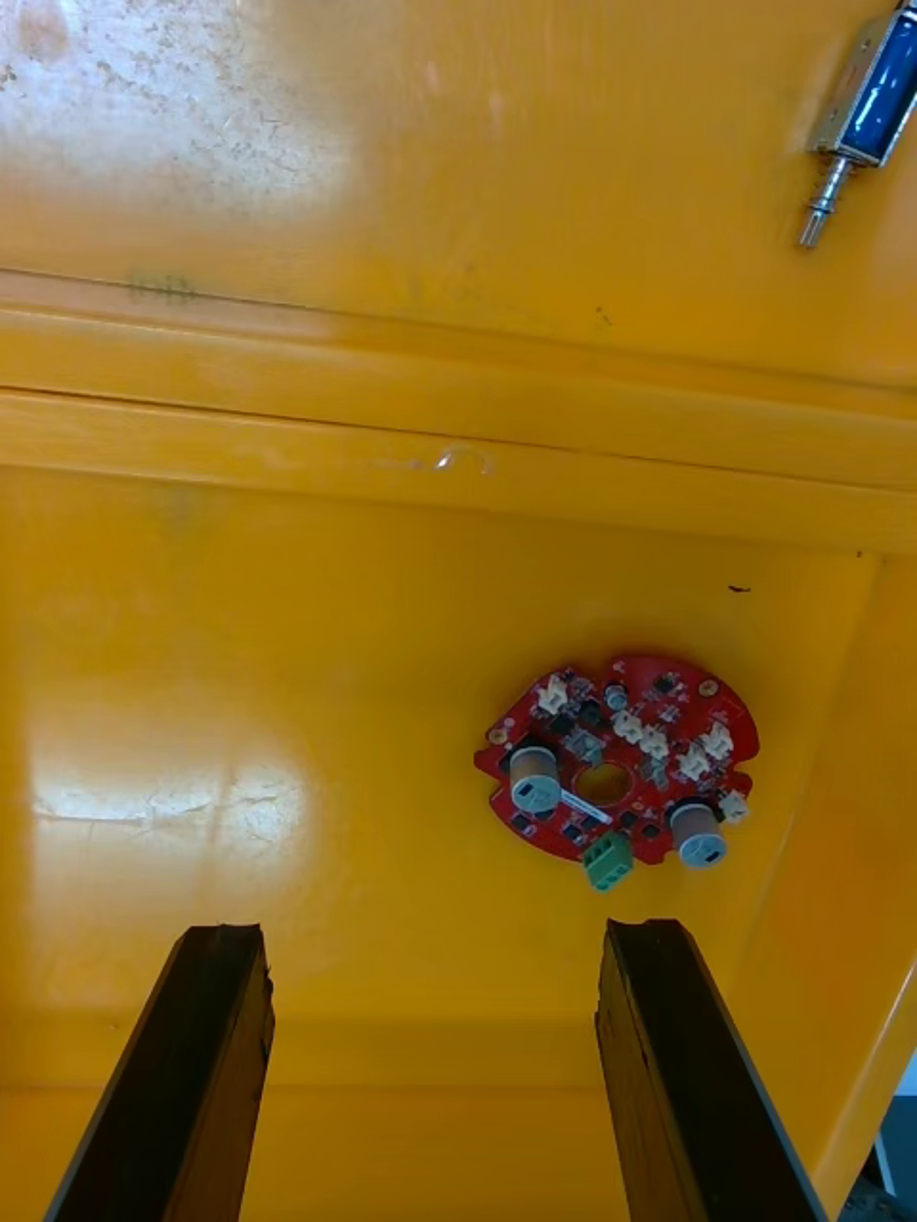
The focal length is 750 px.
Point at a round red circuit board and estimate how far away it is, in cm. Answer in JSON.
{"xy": [667, 732], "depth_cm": 24.5}
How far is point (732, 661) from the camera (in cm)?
25.3
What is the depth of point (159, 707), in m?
0.244
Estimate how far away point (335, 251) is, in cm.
19.9
